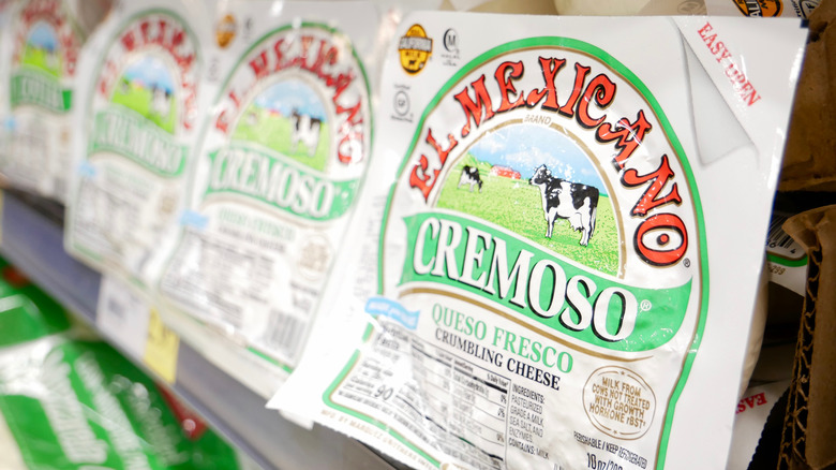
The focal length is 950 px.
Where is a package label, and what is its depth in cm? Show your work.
Location: (273, 187)
Opposite edges: (235, 332), (315, 23)
Apparent size = sqrt((315 - 235)^2 + (332 - 23)^2) = 319 px
Real size: about 13.6 cm
Distance = focal length * real size / apparent size = 950 * 13.6 / 319 = 40.5 cm
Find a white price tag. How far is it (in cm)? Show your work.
Location: (123, 316)
Opposite edges: (105, 276), (140, 357)
Apparent size = sqrt((140 - 105)^2 + (357 - 276)^2) = 88 px
Real size: about 4.7 cm
Distance = focal length * real size / apparent size = 950 * 4.7 / 88 = 50.7 cm
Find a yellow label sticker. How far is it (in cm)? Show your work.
Location: (161, 348)
Opposite edges: (153, 308), (168, 382)
Apparent size = sqrt((168 - 153)^2 + (382 - 308)^2) = 76 px
Real size: about 3.7 cm
Distance = focal length * real size / apparent size = 950 * 3.7 / 76 = 46.2 cm
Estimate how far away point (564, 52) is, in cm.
30.2
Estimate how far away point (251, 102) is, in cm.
42.9
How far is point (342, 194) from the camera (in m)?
0.38
